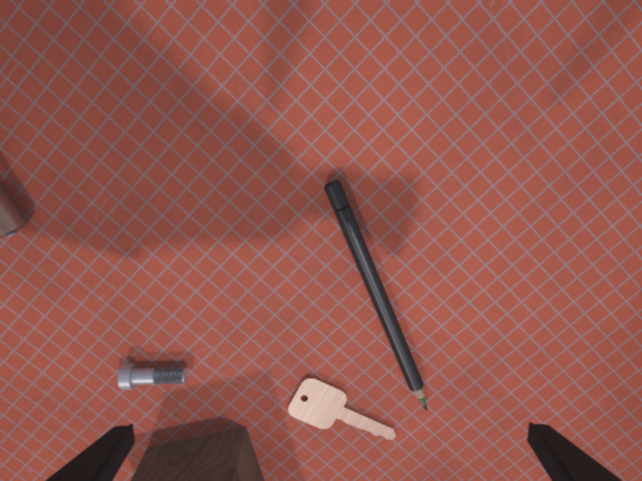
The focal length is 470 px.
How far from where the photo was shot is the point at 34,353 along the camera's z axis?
23.4cm

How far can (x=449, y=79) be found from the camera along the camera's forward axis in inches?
7.78

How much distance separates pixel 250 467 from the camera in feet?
0.776

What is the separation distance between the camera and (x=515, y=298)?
22.5 cm

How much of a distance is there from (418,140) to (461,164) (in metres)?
0.022

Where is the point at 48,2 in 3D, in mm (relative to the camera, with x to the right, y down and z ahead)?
(-110, -96, 191)

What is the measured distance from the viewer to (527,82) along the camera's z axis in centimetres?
19.8

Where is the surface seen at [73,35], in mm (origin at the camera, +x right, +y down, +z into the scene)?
(-102, -84, 194)

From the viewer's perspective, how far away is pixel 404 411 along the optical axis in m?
0.242

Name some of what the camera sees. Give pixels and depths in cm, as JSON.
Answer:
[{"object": "pen", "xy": [375, 288], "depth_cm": 21.5}, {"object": "key", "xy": [331, 408], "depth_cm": 23.9}, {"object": "bolt", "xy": [148, 376], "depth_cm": 22.7}]

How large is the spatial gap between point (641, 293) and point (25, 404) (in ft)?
1.016

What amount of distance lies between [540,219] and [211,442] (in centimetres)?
19.3

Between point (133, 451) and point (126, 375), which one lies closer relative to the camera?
point (126, 375)

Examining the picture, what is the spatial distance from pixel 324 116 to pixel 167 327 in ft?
0.411

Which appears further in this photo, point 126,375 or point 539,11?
point 126,375

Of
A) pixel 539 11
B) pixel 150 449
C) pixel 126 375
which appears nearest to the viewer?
pixel 539 11

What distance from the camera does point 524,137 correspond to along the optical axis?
20.4 cm

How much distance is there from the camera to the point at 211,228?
216mm
